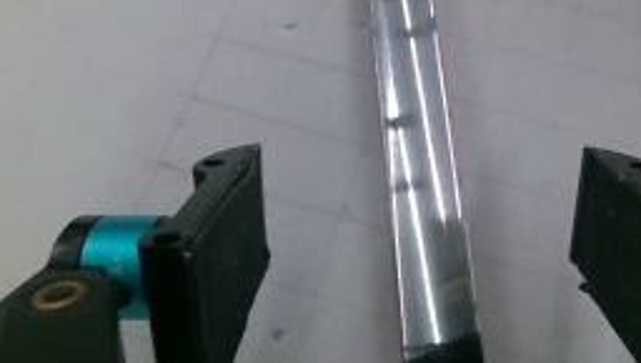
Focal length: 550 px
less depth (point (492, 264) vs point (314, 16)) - point (492, 264)
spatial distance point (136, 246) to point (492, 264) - 8.4 centimetres
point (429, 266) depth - 12.7 centimetres
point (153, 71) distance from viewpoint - 15.2 centimetres
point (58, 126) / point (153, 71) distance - 2.8 centimetres
